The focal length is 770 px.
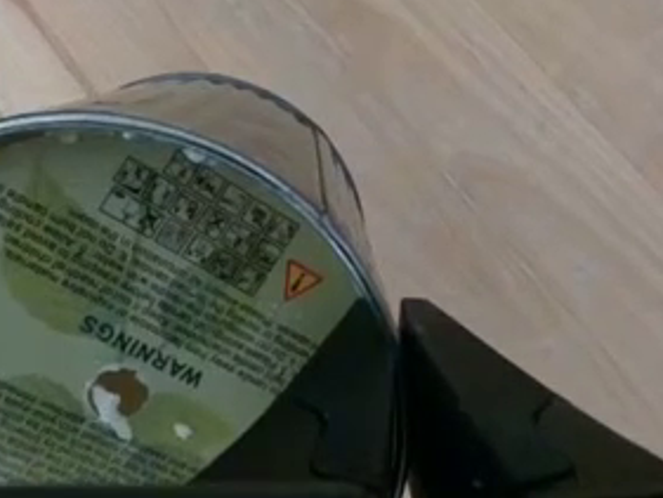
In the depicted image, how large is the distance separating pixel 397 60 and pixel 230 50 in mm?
72

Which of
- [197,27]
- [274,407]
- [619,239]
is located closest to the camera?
[274,407]

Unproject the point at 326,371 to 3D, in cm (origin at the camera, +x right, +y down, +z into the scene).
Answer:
(-0.1, 1.3, 8.1)

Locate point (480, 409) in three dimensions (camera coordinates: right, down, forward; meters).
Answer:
(0.014, 0.015, 0.072)

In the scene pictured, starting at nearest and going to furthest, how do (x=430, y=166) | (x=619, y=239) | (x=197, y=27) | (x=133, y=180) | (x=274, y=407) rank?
(x=274, y=407)
(x=133, y=180)
(x=619, y=239)
(x=430, y=166)
(x=197, y=27)

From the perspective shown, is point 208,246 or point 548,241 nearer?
point 208,246

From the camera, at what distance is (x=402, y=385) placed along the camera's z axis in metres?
0.088

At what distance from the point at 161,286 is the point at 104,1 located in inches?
10.61

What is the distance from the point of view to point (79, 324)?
0.324 feet

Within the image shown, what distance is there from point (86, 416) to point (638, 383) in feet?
0.659

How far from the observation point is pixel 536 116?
0.852 feet

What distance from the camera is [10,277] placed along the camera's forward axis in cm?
9.5

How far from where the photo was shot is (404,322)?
3.86 inches

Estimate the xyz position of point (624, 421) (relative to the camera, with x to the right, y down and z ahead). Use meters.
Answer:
(0.095, 0.056, 0.255)

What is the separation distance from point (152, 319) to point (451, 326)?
3.9cm

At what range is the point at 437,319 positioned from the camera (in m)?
0.098

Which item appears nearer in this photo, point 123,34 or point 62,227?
point 62,227

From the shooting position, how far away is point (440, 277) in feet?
0.907

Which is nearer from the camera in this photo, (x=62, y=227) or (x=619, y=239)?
(x=62, y=227)

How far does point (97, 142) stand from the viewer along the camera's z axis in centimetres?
9.1

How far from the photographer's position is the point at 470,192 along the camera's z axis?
27.0 cm

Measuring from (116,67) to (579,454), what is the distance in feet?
0.999

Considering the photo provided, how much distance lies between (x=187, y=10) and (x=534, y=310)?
0.184 meters
